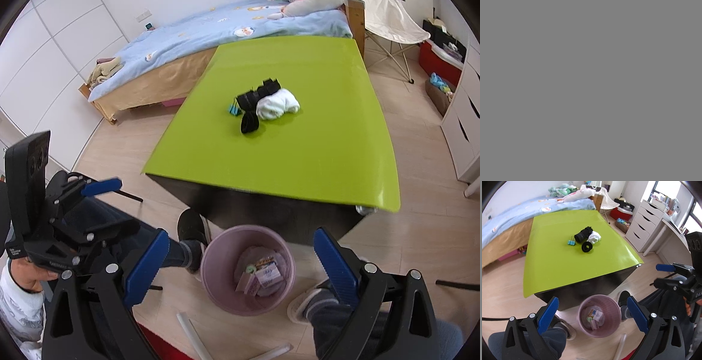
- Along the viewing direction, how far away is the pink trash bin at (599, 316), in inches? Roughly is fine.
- 19 inches
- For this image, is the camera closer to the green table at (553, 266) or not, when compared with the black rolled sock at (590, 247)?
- yes
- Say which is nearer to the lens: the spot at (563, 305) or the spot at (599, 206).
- the spot at (563, 305)
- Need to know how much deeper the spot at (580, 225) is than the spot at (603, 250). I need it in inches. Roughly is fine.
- 3 inches
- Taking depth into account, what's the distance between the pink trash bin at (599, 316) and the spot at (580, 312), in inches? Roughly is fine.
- 5 inches
